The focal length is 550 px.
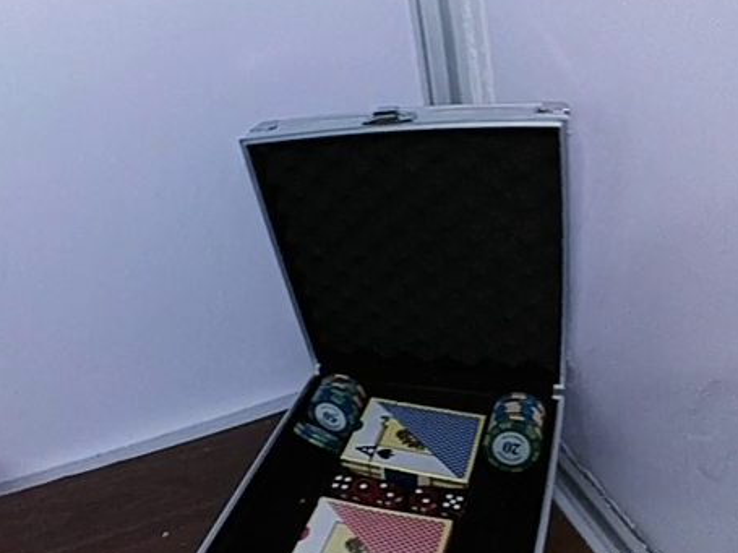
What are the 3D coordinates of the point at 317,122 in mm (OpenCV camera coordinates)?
(-33, -97, 338)

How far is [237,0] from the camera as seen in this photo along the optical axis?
0.354m

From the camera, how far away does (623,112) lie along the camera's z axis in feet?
0.888

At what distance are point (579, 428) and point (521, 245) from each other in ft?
0.574

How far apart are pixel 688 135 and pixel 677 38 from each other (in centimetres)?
4.8

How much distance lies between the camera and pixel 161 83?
1.183ft

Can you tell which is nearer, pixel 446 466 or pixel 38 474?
pixel 446 466

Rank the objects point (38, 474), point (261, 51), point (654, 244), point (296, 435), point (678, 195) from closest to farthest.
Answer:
point (678, 195) < point (654, 244) < point (261, 51) < point (296, 435) < point (38, 474)

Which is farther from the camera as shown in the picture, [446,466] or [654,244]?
[446,466]

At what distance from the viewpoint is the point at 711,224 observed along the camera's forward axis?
0.233 metres

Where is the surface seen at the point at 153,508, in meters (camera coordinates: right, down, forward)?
(-0.171, 0.181, 0.385)

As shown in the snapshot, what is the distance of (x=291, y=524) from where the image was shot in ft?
1.082

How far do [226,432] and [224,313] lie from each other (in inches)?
4.11

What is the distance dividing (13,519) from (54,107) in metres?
0.348

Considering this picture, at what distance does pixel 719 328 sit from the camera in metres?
0.243

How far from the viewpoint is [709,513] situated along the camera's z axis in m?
0.268

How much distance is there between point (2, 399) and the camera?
40.5 cm

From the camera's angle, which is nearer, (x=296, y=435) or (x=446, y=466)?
(x=446, y=466)

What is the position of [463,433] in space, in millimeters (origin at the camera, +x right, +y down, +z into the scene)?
(67, 111, 376)

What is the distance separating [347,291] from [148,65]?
0.726ft

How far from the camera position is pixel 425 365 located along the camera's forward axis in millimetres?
424

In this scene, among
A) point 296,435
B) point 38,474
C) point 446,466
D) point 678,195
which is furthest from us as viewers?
point 38,474

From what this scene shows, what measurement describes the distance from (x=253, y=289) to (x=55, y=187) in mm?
180
